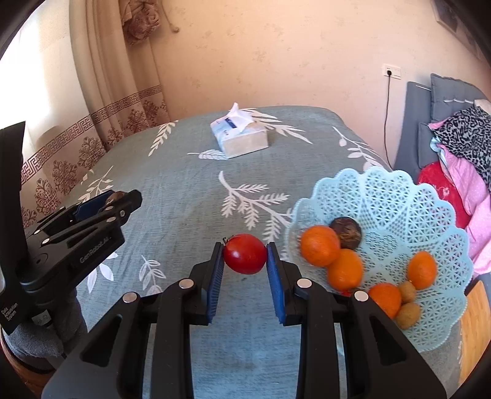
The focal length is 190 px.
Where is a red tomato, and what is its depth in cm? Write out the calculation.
Location: (244, 252)
Edges: (225, 244), (264, 263)
Size in the image = √((264 − 225)² + (263 − 244)²) = 43 px
Physical size ≈ 2.7 cm
Distance from the camera = focal length × physical size / size in the image = 190 × 2.7 / 43 = 11.9 cm
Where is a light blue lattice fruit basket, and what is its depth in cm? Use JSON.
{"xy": [403, 218], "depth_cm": 17.7}
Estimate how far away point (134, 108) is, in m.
0.704
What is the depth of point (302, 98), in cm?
100.1
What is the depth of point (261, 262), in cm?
11.3
